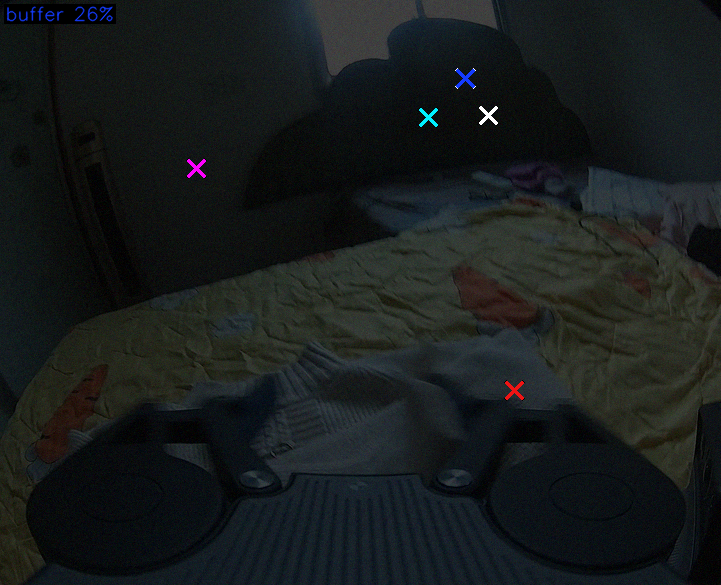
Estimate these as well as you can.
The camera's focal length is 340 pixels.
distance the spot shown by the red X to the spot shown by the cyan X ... 1.43 meters
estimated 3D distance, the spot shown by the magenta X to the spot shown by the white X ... 1.39 meters
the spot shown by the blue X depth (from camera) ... 1.31 meters
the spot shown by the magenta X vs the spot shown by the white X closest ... the spot shown by the magenta X
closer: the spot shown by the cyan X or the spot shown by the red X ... the spot shown by the red X
